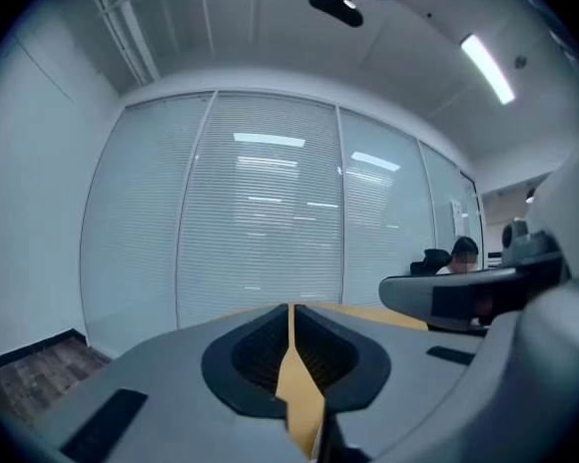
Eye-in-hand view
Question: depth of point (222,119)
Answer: 891 mm

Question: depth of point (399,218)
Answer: 1017 mm

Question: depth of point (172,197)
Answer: 792 mm

